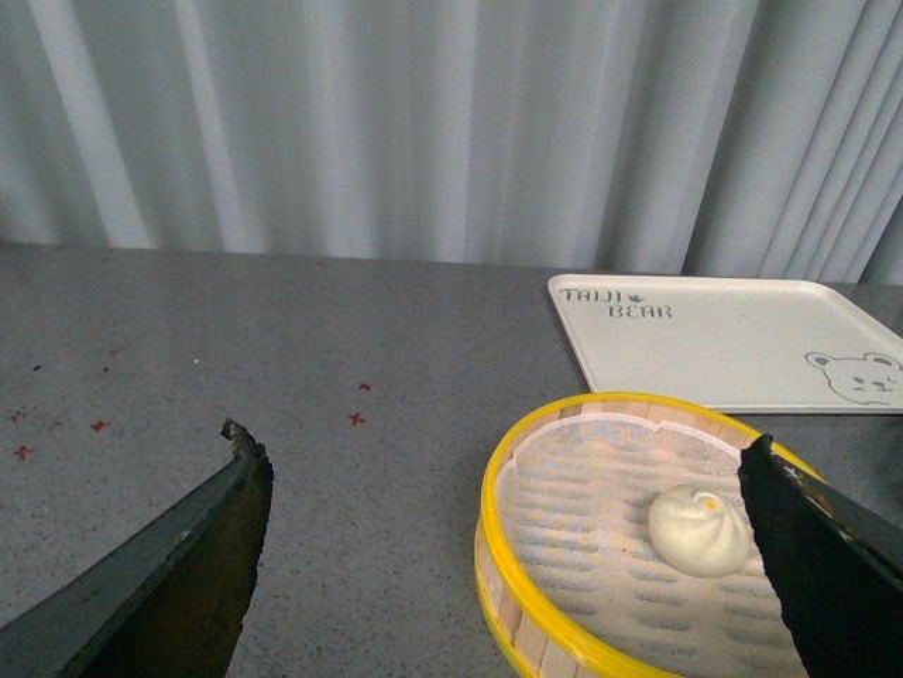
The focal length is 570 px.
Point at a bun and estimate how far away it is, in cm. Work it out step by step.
Position in the image: (701, 530)
Edges: (668, 563), (728, 503)
Apparent size = sqrt((728 - 668)^2 + (563 - 503)^2) = 85 px
Physical size: about 5.2 cm
Depth = focal length * physical size / apparent size = 570 * 5.2 / 85 = 34.9 cm
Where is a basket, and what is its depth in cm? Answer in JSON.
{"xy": [497, 530], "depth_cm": 29.3}
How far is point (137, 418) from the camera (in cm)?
47.2
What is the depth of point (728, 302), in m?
0.713
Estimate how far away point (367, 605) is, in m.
0.332
